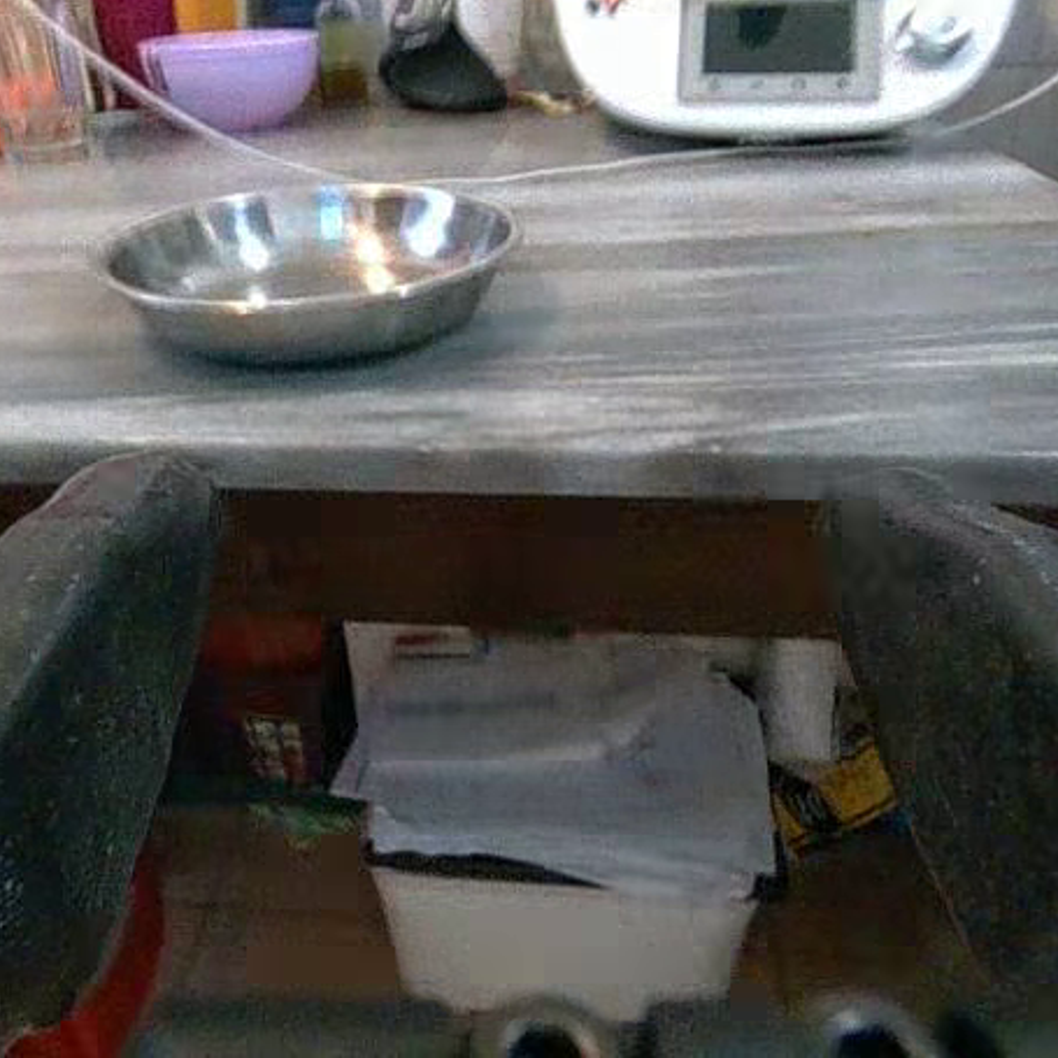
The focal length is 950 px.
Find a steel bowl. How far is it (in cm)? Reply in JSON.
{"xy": [310, 268], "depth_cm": 38.6}
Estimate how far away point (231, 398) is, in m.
0.302
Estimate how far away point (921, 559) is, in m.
0.083
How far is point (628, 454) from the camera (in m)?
0.262
